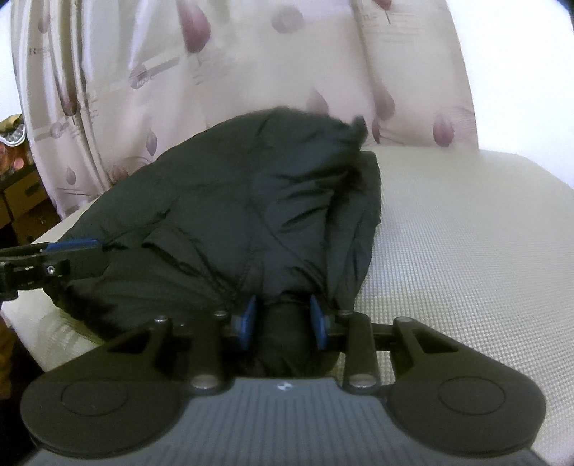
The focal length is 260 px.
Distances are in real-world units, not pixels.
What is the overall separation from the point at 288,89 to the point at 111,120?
571 mm

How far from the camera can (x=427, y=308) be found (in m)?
0.18

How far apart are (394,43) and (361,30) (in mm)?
78

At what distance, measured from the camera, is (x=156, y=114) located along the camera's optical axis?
67.8 cm

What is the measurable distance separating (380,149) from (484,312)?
1.501 ft

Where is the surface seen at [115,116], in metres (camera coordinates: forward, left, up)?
(0.661, 0.531, 0.385)

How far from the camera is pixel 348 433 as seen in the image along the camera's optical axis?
0.132ft

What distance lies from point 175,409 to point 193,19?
71.2 centimetres

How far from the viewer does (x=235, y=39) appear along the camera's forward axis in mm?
492

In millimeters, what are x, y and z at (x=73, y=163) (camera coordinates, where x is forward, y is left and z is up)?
(814, 862, 303)

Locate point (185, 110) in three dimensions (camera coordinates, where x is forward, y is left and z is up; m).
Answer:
(0.655, 0.273, 0.359)

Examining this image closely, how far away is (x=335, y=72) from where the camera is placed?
1.688ft

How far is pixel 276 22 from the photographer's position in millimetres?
470

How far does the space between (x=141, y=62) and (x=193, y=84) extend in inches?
8.43

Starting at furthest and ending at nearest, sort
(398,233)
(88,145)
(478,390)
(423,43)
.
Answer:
(88,145) > (423,43) > (398,233) > (478,390)

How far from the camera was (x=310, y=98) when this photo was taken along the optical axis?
56.3 centimetres

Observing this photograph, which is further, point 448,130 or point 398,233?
point 448,130

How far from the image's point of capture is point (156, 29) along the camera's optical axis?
0.52 meters

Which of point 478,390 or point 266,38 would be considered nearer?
point 478,390

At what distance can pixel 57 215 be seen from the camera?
88.7cm

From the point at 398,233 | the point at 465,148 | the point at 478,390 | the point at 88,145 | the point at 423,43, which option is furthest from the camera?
the point at 88,145

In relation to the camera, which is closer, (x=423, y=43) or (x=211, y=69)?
(x=423, y=43)

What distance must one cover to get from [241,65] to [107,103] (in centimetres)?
46.6
